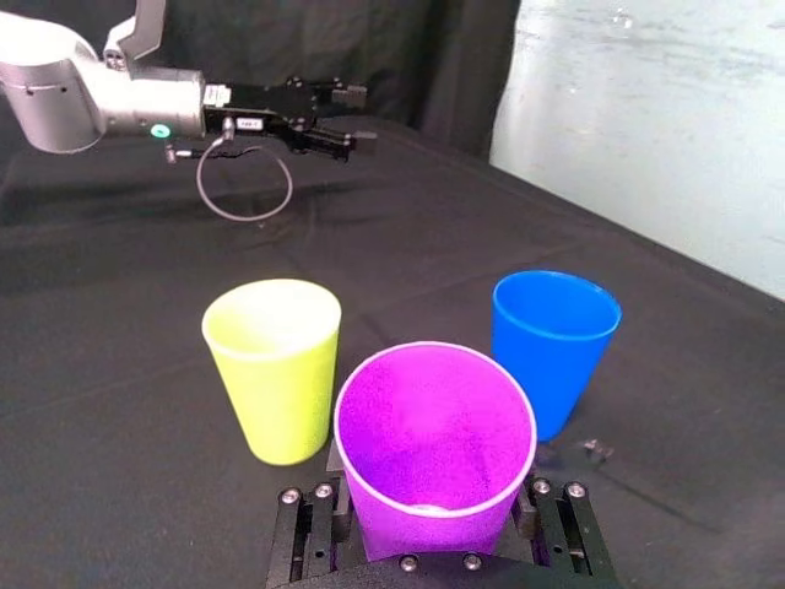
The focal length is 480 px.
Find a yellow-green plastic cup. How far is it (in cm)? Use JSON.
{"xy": [271, 330], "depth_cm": 25.6}
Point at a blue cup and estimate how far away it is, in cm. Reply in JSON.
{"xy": [557, 322], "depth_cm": 28.4}
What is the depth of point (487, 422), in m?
0.17
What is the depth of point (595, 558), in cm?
13.5
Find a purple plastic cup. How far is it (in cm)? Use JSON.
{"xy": [437, 430], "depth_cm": 17.9}
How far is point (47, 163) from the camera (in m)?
0.63
